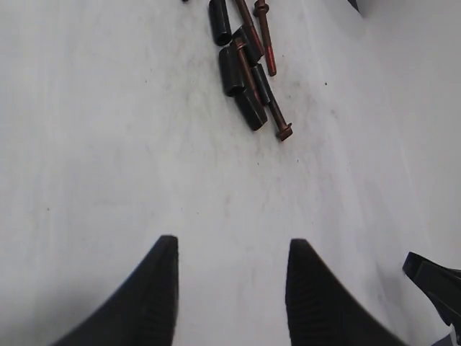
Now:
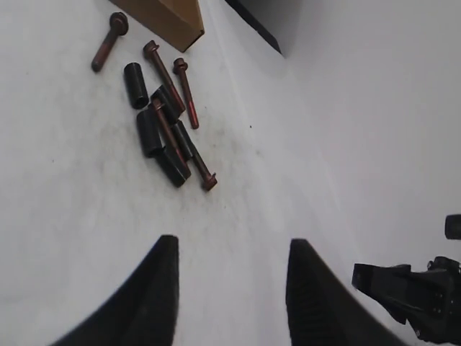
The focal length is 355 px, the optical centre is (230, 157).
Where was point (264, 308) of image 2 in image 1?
[330, 266]
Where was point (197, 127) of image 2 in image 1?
[274, 74]
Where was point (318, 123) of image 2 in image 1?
[393, 92]
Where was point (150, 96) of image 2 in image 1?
[232, 33]
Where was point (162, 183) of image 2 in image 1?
[240, 124]
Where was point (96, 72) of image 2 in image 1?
[184, 2]
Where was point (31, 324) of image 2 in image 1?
[122, 232]
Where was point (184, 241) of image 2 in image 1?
[257, 186]
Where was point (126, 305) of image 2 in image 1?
on the gripper
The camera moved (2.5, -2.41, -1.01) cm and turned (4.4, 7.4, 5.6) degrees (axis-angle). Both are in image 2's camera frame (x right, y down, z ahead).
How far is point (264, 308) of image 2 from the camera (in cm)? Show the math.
In image 1: (330, 266)
Lens distortion: small
Without the rotation = (330, 266) rotated by (-4.4, -7.4, -5.6) degrees = (295, 285)
Disparity in x = 295 − 264 = 31 px
Pixels from centre = 295 − 230 = 65 px
Depth = (focal length × move right − pixels from centre × move ahead) ÷ disparity = (355 × 2.5 − 65 × (-1.01)) ÷ 31 = (887.5 − (-65.65)) ÷ 31 = 953.15 ÷ 31 = 30.7 cm
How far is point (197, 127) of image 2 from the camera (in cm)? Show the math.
In image 1: (274, 74)
Lens distortion: small
Without the rotation = (274, 74) rotated by (-4.4, -7.4, -5.6) degrees = (221, 101)
Disparity in y = 101 − 127 = -26 px
Pixels from centre = 101 − 157 = -56 px
Depth = (focal length × move down − pixels from centre × move ahead) ÷ disparity = (355 × (-2.41) − (-56) × (-1.01)) ÷ (-26) = (-855.55 − 56.56) ÷ (-26) = -912.11 ÷ (-26) = 35.1 cm
